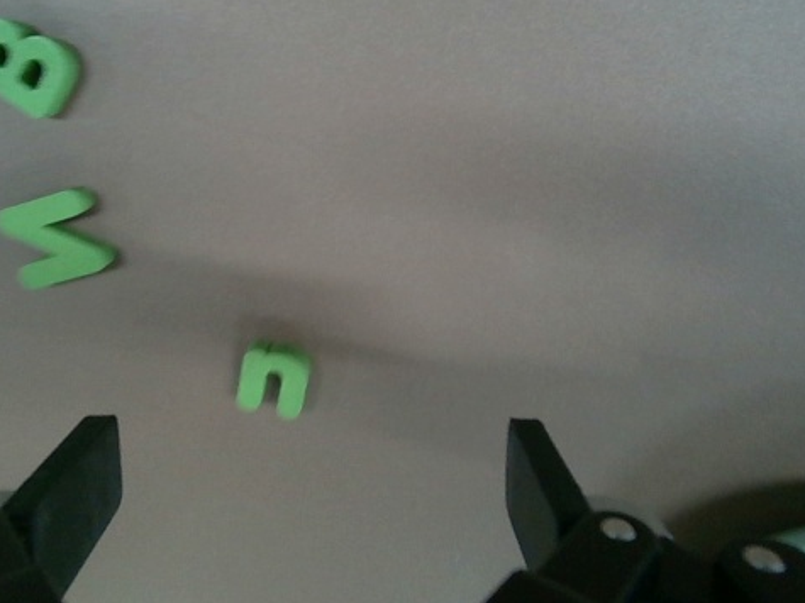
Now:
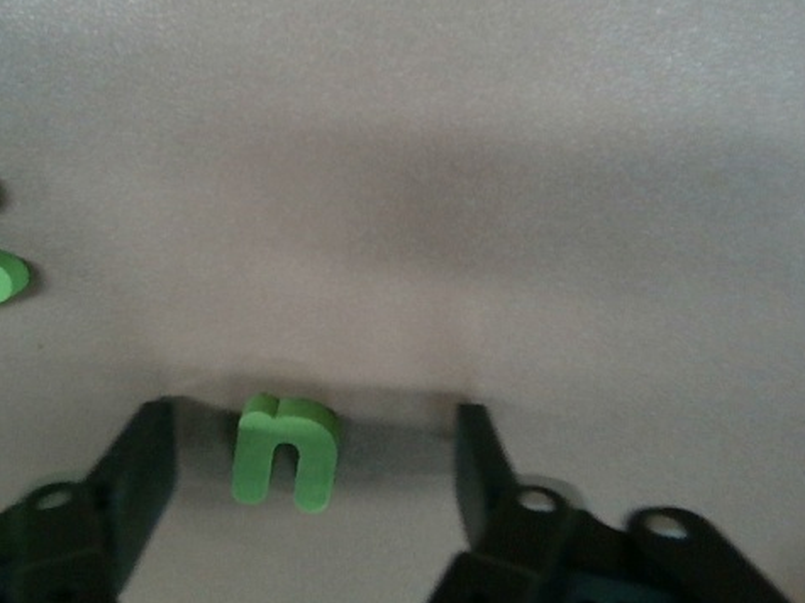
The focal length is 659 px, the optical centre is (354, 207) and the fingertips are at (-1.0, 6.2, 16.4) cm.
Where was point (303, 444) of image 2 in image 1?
[285, 373]
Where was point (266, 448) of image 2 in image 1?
[261, 374]
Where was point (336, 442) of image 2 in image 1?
[308, 373]
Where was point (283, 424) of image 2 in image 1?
[273, 359]
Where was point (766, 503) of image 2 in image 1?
[601, 438]
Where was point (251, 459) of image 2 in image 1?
[250, 381]
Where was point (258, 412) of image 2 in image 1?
[256, 350]
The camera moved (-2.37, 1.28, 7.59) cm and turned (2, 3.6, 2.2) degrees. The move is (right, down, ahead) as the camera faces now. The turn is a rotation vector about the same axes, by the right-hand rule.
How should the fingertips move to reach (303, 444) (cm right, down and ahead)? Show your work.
Same point in image 1: (285, 373)
Lens distortion: small
Corrected for the turn = (285, 373) rotated by (-2, -3.6, -2.2) degrees = (249, 403)
Shift in x = 249 − 303 = -54 px
Pixels from centre = 249 − 354 = -105 px
Depth = (focal length × move right − pixels from centre × move ahead) ÷ shift = (659 × (-2.37) − (-105) × 7.59) ÷ (-54) = (-1561.83 − (-796.95)) ÷ (-54) = -764.88 ÷ (-54) = 14.2 cm
Right of the camera = (x − centre x) × depth ÷ focal length = (303 − 354) × 14.2 ÷ 659 = -1.1 cm
Down from the camera = (y − centre y) × depth ÷ focal length = (444 − 207) × 14.2 ÷ 659 = 5.1 cm
Offset = (right, down, depth) − fingertips = (-1.1, 5.1, 14.2) − (-1.0, 6.2, 16.4) = (-0.1, -1.1, -2.2) cm
Is that point where the fingertips would close? maybe
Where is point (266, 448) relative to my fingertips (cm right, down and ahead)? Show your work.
Same point in image 1: (261, 374)
Lens distortion: small
Corrected for the turn = (261, 374) rotated by (-2, -3.6, -2.2) degrees = (224, 405)
Shift in y = 405 − 448 = -43 px
Pixels from centre = 405 − 207 = 198 px
Depth = (focal length × move down − pixels from centre × move ahead) ÷ shift = (659 × 1.28 − 198 × 7.59) ÷ (-43) = (843.52 − 1502.82) ÷ (-43) = -659.3 ÷ (-43) = 15.3 cm
Right of the camera = (x − centre x) × depth ÷ focal length = (266 − 354) × 15.3 ÷ 659 = -2.0 cm
Down from the camera = (y − centre y) × depth ÷ focal length = (448 − 207) × 15.3 ÷ 659 = 5.6 cm
Offset = (right, down, depth) − fingertips = (-2.0, 5.6, 15.3) − (-1.0, 6.2, 16.4) = (-1.0, -0.6, -1.1) cm
Is that point where the fingertips would close? yes
